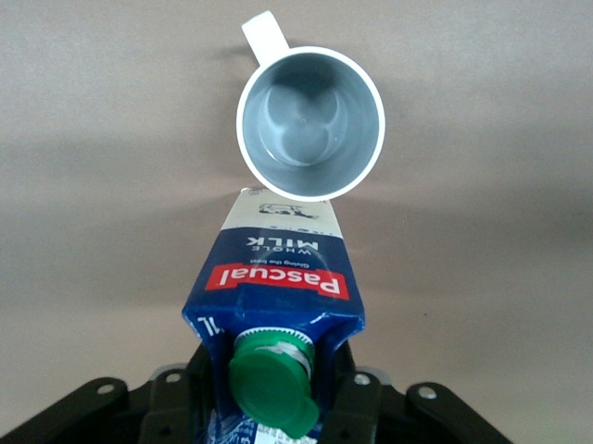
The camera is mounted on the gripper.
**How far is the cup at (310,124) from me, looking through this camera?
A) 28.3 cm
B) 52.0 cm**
A) 28.3 cm

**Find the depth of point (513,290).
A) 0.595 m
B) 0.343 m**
B) 0.343 m

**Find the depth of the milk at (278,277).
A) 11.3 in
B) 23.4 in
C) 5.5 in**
C) 5.5 in

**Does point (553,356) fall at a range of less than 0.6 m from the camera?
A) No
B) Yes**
B) Yes

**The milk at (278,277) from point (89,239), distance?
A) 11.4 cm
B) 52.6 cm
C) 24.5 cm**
C) 24.5 cm

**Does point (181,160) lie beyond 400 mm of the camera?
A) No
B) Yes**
A) No

